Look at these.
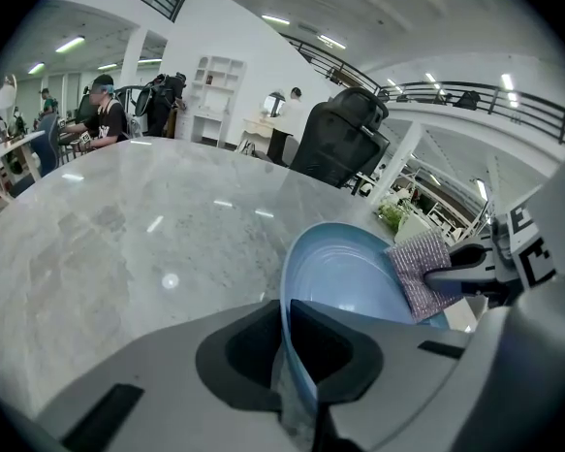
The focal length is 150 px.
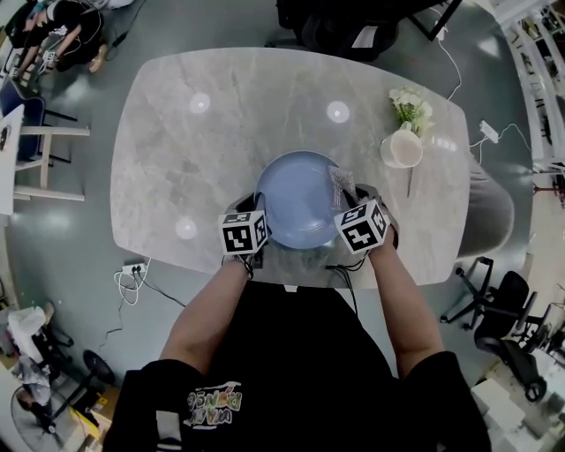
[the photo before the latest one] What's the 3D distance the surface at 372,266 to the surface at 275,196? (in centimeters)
Estimated: 21 cm.

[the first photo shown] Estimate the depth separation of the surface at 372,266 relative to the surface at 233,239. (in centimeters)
Depth difference is 4 cm.

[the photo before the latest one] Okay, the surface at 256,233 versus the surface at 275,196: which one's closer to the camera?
The surface at 256,233 is in front.

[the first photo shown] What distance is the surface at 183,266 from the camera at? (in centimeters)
The camera is 11 cm from the surface at 183,266.

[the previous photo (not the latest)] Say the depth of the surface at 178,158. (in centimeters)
27 cm or so.

